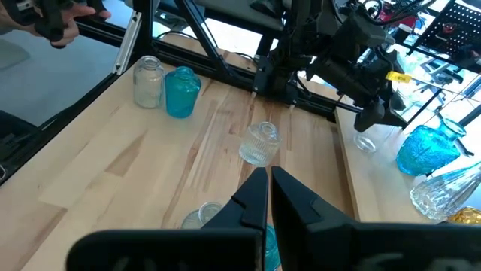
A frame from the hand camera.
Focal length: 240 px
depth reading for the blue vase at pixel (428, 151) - 18.5 inches.
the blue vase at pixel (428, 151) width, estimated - 3.5 inches.
